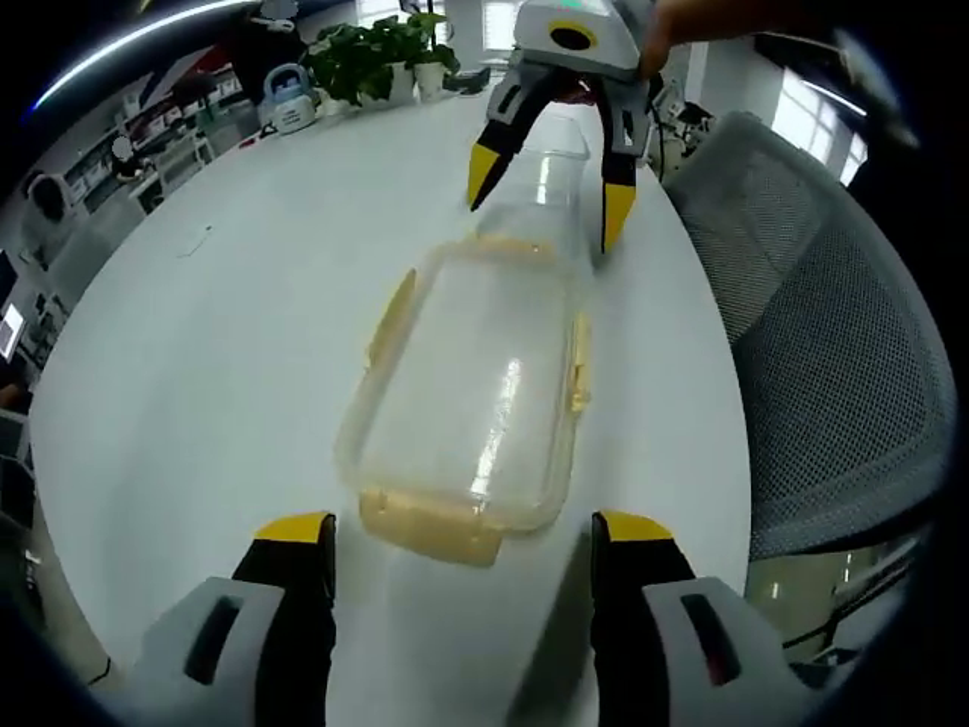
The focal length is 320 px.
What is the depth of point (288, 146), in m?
0.48
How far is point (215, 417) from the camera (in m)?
0.15
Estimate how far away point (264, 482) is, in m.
0.13
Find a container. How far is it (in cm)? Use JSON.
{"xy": [456, 435], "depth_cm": 15.1}
